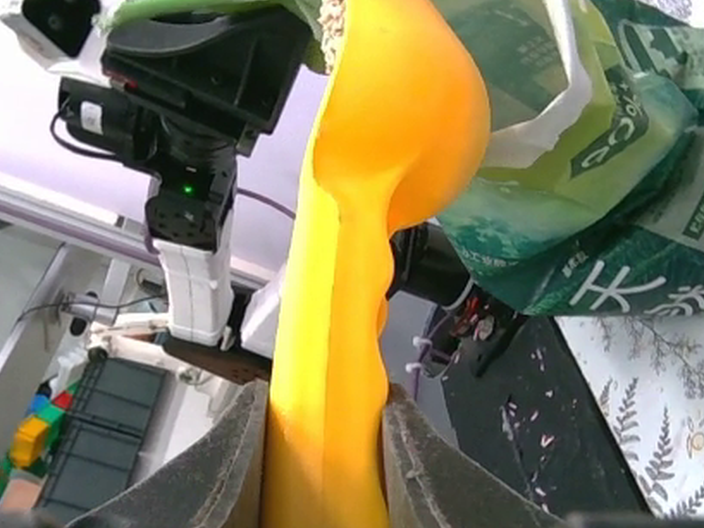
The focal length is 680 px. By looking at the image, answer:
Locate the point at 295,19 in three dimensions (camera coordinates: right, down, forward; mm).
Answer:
(-27, -117, 331)

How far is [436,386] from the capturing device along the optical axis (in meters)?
0.58

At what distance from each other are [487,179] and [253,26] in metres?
0.15

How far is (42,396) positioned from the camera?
9.301 ft

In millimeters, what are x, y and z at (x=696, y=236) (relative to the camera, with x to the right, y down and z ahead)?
(134, -11, 267)

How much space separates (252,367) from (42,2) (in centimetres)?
42.3

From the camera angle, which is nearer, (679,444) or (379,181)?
(379,181)

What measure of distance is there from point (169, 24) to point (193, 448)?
0.31m

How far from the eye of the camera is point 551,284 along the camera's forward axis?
0.30m

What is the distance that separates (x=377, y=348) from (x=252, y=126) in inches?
11.20

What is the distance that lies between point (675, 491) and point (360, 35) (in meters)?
0.24

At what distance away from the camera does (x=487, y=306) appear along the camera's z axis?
53.3 cm

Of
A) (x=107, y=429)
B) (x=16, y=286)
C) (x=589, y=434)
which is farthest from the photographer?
(x=16, y=286)

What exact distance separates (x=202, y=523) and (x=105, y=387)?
3068 mm

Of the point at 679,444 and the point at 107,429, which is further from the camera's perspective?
the point at 107,429

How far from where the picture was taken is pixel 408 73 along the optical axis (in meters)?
0.17

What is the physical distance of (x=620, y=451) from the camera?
1.120 feet

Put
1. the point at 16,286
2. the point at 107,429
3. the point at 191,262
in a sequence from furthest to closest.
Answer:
the point at 16,286
the point at 107,429
the point at 191,262

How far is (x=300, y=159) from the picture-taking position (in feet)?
2.78

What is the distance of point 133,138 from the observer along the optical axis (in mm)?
469

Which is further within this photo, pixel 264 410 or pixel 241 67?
pixel 241 67

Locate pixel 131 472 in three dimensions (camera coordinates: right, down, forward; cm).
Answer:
(-88.5, 83.5, 263.8)

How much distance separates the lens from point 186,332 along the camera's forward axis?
2.264 ft
